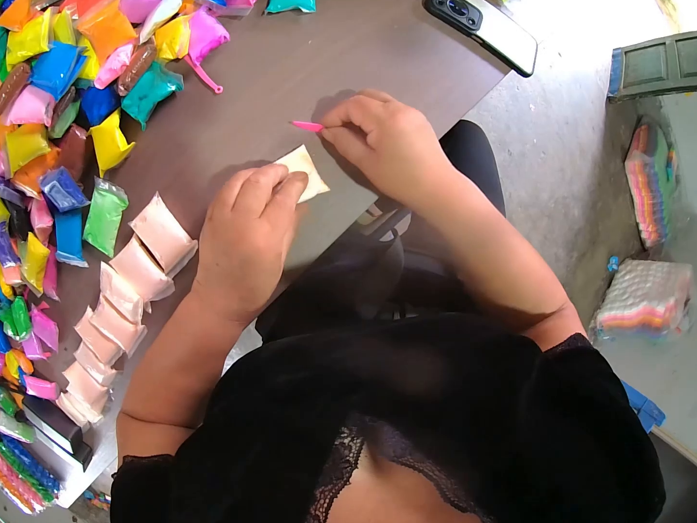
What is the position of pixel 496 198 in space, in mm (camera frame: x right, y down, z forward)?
(252, -104, 453)

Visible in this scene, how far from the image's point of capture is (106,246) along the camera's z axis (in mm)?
243

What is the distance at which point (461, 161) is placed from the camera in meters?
0.461

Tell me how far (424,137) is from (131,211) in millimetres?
297

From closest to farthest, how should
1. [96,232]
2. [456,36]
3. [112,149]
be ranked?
[112,149], [96,232], [456,36]

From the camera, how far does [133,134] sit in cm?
22.7

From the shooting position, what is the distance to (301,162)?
0.874 feet

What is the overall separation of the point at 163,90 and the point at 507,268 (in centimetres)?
37.7

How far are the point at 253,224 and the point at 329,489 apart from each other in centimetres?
19.7

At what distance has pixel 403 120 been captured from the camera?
0.695 ft

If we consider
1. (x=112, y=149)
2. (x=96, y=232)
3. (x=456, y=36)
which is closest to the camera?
(x=112, y=149)

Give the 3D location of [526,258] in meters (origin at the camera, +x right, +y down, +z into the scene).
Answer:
(0.171, -0.001, 0.250)

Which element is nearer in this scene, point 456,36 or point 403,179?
point 403,179

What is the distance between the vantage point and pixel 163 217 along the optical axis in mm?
249

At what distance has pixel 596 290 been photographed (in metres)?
1.258

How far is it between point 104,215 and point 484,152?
1.863 ft

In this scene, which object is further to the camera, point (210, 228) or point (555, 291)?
point (555, 291)

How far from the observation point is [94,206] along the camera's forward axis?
228 millimetres

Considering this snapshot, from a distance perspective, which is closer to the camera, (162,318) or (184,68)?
(184,68)

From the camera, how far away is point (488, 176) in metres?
0.455

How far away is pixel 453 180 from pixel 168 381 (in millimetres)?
312

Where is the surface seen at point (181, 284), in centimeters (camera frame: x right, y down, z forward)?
(-17.2, 2.6, 27.1)

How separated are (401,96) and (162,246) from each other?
0.294 metres
